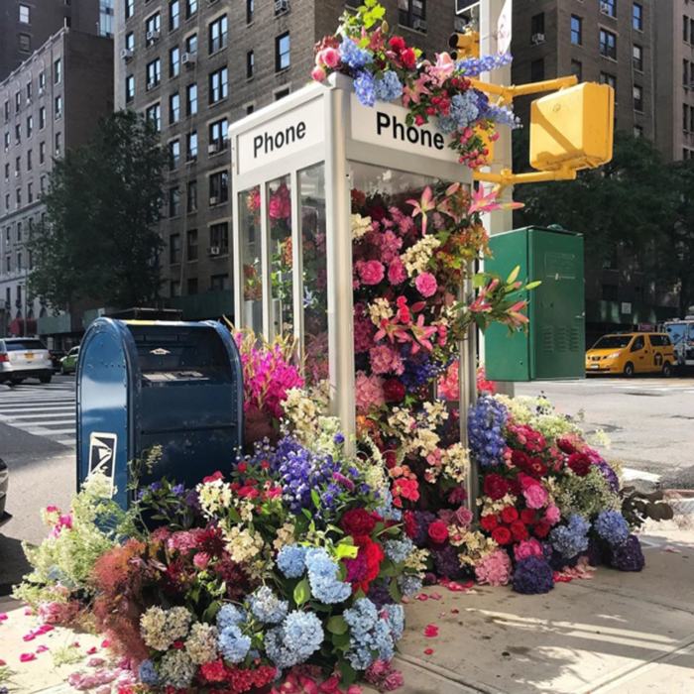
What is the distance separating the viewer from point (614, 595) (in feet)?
15.5

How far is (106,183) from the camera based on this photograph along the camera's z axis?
1628 inches

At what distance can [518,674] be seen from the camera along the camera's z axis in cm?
359

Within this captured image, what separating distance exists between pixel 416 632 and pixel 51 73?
2402 inches

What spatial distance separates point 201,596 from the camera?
3475 millimetres

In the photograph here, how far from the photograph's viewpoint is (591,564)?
5.34m

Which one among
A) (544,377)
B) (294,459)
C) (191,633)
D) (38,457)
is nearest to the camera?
(191,633)

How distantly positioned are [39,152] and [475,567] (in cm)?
6136

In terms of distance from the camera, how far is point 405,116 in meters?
4.97

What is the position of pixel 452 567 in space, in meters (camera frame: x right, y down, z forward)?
(0.68, 1.42, 4.91)

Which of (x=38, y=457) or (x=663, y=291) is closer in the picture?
(x=38, y=457)

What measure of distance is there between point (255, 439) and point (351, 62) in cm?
232

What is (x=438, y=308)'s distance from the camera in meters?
5.13

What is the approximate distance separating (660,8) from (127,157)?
33992 millimetres

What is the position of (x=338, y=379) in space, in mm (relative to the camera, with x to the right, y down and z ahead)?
(-51, 194, 4590)

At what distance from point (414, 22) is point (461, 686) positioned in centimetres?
3601

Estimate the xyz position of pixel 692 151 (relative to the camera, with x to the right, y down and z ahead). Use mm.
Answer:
(22195, -12578, 49031)

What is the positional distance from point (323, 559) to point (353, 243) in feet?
7.40

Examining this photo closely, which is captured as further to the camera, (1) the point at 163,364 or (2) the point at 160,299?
(2) the point at 160,299

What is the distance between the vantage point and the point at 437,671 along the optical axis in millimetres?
3617

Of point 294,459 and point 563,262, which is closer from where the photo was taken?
point 294,459

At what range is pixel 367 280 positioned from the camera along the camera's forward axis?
484 centimetres

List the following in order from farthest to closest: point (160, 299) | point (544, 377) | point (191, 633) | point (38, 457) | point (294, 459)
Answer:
point (160, 299) → point (38, 457) → point (544, 377) → point (294, 459) → point (191, 633)
